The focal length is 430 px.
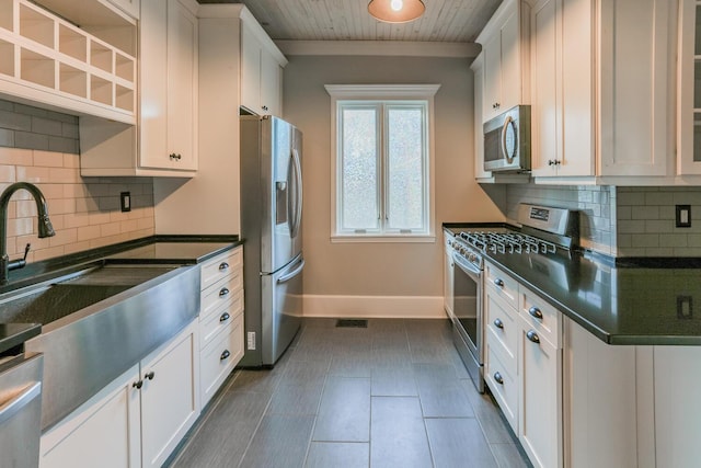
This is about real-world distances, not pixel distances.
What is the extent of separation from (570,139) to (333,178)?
95.7 inches

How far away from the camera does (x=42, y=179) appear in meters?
2.06

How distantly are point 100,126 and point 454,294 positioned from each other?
2771 mm

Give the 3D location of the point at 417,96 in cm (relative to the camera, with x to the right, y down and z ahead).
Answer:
(66, -134, 420)

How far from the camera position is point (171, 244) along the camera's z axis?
287 centimetres

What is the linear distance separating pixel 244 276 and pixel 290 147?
1.08 metres

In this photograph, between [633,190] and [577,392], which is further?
[633,190]

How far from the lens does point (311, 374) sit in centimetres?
303

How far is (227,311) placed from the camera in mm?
2787

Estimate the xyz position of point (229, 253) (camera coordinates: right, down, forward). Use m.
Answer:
(-0.80, 0.13, 2.82)

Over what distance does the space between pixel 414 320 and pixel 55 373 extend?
3.40m

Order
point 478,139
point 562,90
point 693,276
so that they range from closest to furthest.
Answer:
point 693,276 < point 562,90 < point 478,139

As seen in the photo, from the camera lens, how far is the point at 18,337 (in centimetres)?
102

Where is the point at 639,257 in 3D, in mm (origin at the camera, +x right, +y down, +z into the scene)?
(1499, 119, 2223)

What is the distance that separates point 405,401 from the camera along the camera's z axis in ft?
8.62

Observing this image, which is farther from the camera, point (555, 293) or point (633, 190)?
point (633, 190)

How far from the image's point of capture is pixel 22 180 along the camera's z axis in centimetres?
194

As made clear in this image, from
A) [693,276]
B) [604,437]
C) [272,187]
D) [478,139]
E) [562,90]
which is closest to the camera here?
[604,437]

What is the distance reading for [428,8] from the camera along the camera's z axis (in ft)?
11.1

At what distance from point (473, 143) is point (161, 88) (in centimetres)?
287

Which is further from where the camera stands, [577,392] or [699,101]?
[699,101]

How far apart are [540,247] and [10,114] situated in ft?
9.66

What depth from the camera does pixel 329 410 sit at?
2.54m
